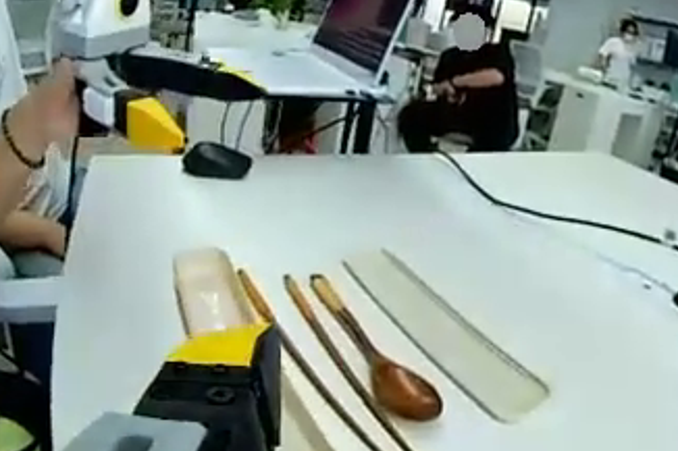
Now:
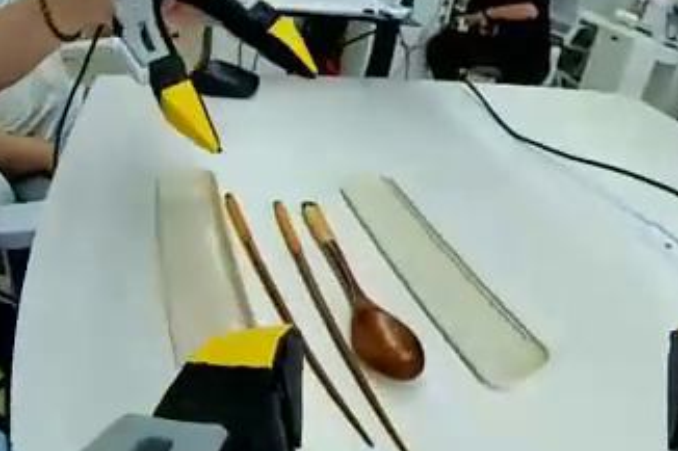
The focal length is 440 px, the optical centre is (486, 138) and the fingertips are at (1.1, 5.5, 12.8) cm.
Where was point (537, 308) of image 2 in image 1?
[534, 352]
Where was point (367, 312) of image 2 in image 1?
[385, 368]
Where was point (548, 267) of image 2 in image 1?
[538, 316]
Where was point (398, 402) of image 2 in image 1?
[423, 441]
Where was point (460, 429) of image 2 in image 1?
out of view
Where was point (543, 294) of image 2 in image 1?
[538, 339]
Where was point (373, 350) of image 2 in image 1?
[395, 398]
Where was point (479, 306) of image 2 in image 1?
[481, 354]
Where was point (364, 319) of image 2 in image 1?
[384, 373]
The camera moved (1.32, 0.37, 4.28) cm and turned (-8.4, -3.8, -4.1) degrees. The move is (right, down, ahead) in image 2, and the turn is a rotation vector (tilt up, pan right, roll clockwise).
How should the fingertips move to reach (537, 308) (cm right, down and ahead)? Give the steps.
In image 1: (534, 352)
Lens distortion: too large to triangulate
Depth ≈ 32.1 cm
Right of the camera ≈ 3.9 cm
Down from the camera ≈ 13.2 cm
Offset = (right, down, depth) − fingertips = (3.9, 13.2, 32.1) − (1.1, 5.5, 12.8) = (2.8, 7.7, 19.3) cm
Between the fingers? no
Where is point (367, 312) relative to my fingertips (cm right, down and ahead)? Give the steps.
In image 1: (385, 368)
Lens distortion: too large to triangulate
Depth ≈ 25.7 cm
Right of the camera ≈ -7.6 cm
Down from the camera ≈ 11.1 cm
Offset = (right, down, depth) − fingertips = (-7.6, 11.1, 25.7) − (1.1, 5.5, 12.8) = (-8.7, 5.6, 12.9) cm
Between the fingers? no
